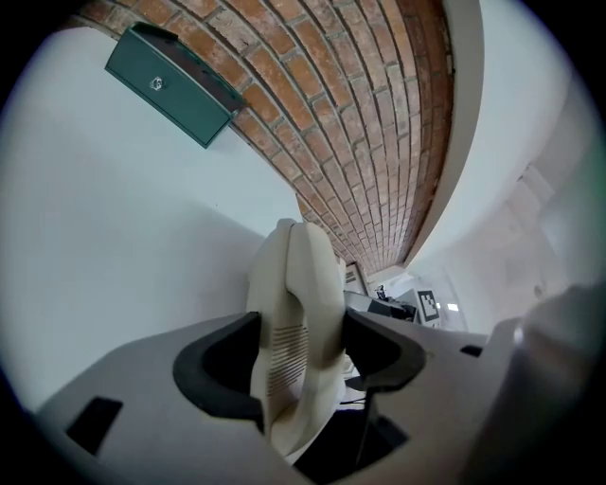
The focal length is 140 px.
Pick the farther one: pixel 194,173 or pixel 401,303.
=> pixel 401,303
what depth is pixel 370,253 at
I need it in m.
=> 1.354
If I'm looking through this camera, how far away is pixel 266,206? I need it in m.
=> 0.289
